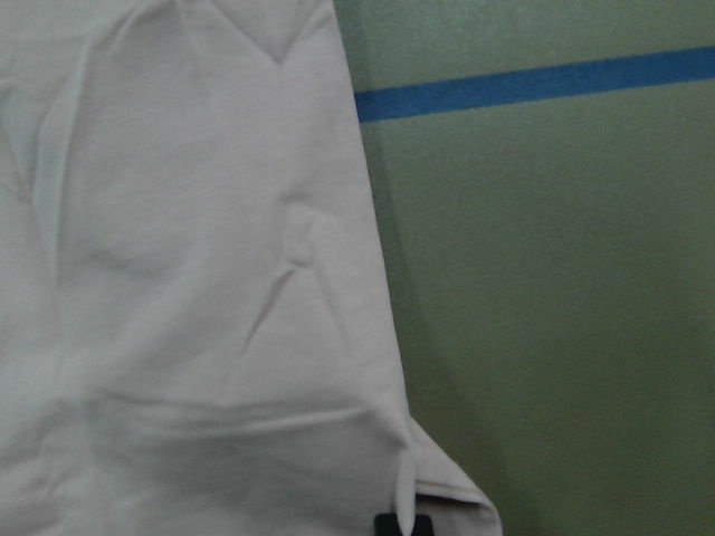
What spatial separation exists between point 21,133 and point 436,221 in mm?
136

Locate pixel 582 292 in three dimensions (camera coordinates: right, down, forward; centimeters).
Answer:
(7.0, 0.8, 16.1)

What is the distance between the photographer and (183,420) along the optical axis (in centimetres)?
15.6

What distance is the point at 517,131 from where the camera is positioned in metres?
0.162

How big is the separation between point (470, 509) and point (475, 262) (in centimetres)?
7.3

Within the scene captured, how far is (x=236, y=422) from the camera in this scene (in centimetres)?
15.5

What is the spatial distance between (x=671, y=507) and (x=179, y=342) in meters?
0.161

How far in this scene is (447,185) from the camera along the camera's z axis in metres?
0.163

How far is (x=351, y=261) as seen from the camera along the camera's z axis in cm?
15.9

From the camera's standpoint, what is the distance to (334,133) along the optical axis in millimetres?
160

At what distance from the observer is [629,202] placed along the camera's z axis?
160 millimetres

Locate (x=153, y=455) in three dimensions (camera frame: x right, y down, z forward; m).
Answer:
(-0.064, 0.058, 0.160)

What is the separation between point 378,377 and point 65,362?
9.8 centimetres

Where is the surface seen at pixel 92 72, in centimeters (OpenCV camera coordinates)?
(-8.5, -6.2, 16.4)

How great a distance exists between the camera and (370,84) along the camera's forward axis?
16.4 cm

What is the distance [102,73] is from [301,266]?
0.089 meters

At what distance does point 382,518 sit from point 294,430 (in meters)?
0.036

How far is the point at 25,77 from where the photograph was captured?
16.6cm
